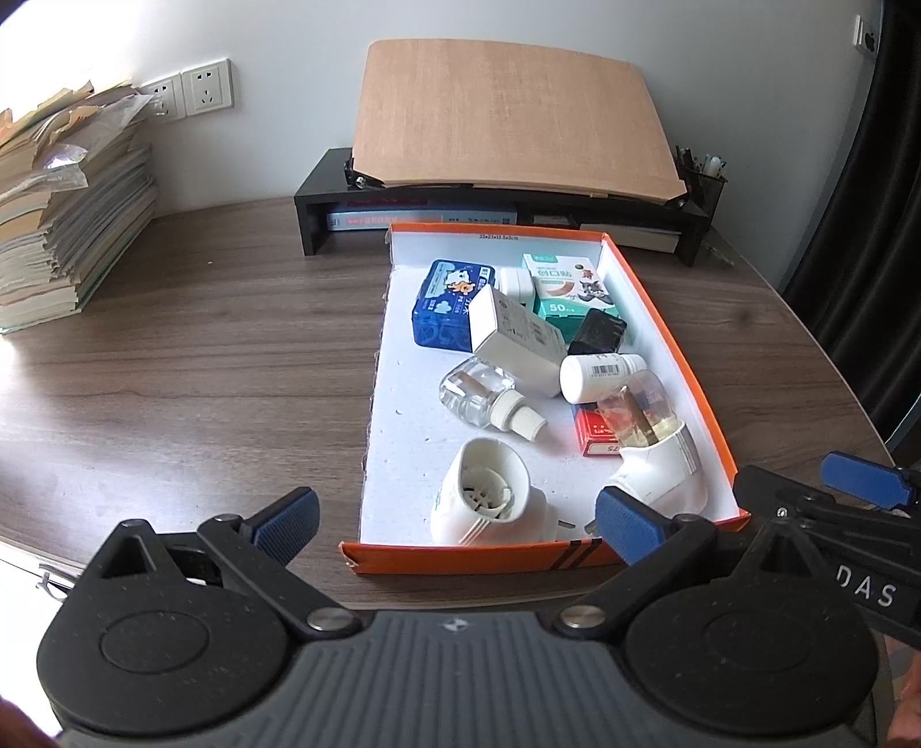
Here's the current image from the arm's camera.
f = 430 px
### If a gripper meant to grasp the leftmost of the black adapter or the blue pack seen at (443,302) in the image slipped onto the other one, which did it end up grasping?
the black adapter

### Printed on a clear overhead transparency and flipped over, which side of the white pill bottle seen at (598,374) would the black monitor riser show up on, left or right?
right

### Scanning this image right to left, as in Arabic, would you reach the black monitor riser after or before the centre?
after

### If we want the blue pack seen at (443,302) and the white pill bottle seen at (598,374) less likely to touch, which way should the white pill bottle seen at (598,374) be nudged sideways in the picture, right or left?
right

### Suppose a laser rangefinder on the camera measures both. Which reflection returns sooner, the white pill bottle seen at (598,374) or the black monitor riser?
the white pill bottle

